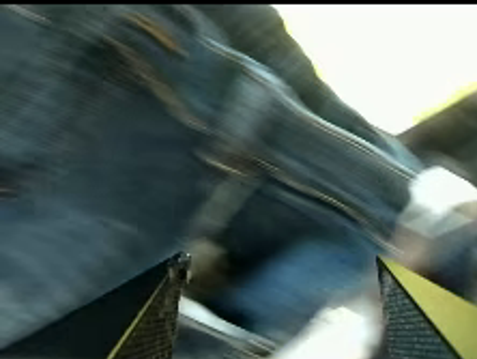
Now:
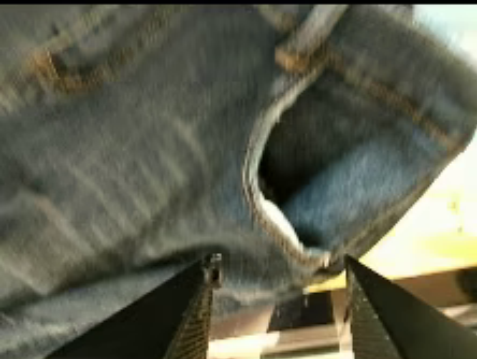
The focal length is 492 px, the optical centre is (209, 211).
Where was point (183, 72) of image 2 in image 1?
out of view
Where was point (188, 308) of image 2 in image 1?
on the gripper
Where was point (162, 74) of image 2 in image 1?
out of view
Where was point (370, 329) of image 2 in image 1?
on the gripper
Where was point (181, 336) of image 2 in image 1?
on the gripper
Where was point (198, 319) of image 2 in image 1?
on the gripper
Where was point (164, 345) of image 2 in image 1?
on the gripper
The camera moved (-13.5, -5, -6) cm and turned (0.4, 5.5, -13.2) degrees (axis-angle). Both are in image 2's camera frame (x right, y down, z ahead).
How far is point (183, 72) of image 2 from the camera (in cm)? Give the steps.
In image 1: out of view, so can't triangulate
Estimated depth ≈ 23.7 cm
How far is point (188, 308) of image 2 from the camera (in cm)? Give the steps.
In image 1: it moves with the camera, so can't triangulate
Estimated depth ≈ 12.7 cm
